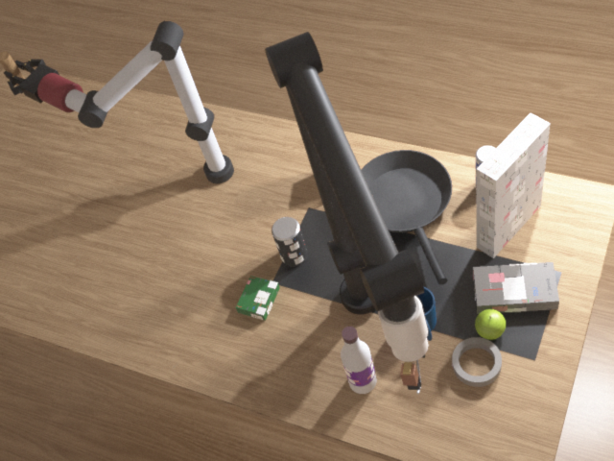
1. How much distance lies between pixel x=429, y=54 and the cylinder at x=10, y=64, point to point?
Around 198 cm.
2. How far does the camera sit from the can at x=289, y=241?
Roughly 191 cm.
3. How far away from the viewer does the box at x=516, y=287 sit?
Looks like 184 cm.
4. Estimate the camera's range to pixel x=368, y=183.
Somewhere near 209 cm.
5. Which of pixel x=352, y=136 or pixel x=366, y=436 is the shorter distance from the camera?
The nearer one is pixel x=366, y=436.
